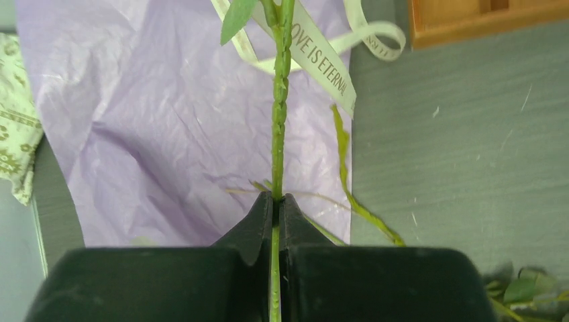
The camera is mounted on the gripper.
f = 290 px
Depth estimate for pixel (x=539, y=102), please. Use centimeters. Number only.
32.2
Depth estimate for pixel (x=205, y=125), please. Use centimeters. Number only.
45.9
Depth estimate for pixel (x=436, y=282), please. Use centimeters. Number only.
3.2
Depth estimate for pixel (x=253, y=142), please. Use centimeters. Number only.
43.3
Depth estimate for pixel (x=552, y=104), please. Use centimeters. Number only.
31.8
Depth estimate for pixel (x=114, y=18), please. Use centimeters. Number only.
47.3
